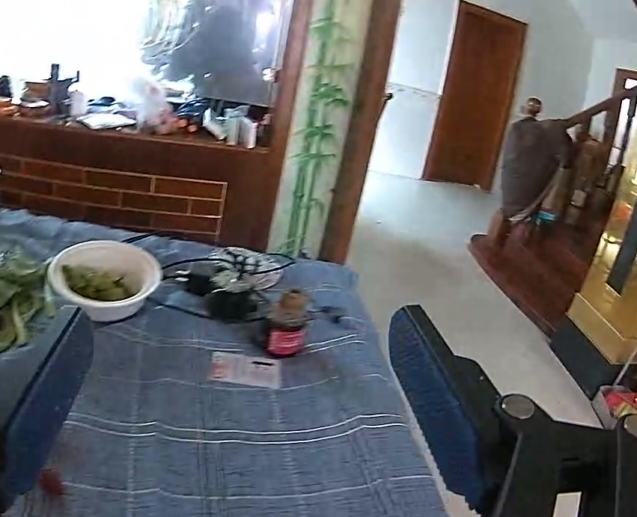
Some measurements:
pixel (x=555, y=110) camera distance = 4.89 m
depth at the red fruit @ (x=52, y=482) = 0.31 m
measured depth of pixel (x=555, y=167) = 2.90 m
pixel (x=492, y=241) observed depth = 3.32 m
